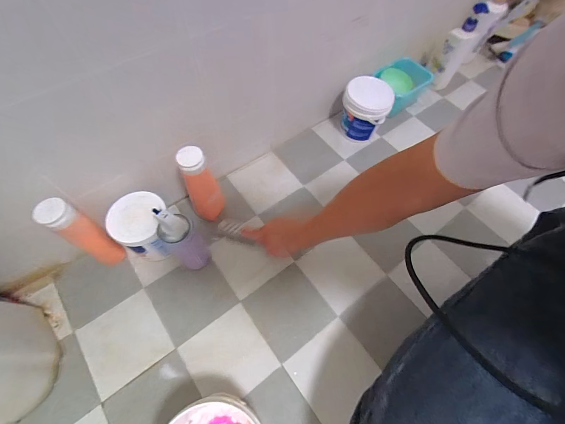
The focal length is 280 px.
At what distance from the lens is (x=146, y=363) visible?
553mm

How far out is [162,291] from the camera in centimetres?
62.2

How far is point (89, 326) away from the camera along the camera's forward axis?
1.930 ft

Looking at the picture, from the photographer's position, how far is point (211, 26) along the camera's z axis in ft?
1.485

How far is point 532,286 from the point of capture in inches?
12.41

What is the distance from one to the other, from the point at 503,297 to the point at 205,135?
23.86 inches

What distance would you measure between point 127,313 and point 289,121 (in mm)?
618

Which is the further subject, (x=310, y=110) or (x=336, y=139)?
(x=336, y=139)

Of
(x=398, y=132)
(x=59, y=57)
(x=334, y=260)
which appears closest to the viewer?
(x=59, y=57)

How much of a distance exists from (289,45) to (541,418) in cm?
65.6

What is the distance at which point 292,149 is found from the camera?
2.510 ft

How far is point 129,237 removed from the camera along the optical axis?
0.542m

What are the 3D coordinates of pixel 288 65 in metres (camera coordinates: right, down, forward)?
(0.013, -0.323, 0.622)

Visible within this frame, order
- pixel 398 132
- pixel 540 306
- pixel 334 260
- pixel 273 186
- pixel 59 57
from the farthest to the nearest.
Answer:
1. pixel 398 132
2. pixel 273 186
3. pixel 334 260
4. pixel 59 57
5. pixel 540 306

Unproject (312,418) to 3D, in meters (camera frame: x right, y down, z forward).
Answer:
(0.055, 0.379, 0.516)

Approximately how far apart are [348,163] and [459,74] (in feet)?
1.846

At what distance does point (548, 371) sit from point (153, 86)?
63.9 centimetres

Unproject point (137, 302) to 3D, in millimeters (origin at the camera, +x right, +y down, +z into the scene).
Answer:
(-314, 196, 609)

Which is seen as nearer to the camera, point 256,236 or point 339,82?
point 256,236

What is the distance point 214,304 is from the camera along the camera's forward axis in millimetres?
609

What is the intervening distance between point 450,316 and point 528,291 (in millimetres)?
87

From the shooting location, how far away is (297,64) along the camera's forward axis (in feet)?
2.092

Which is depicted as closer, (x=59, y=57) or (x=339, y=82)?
(x=59, y=57)
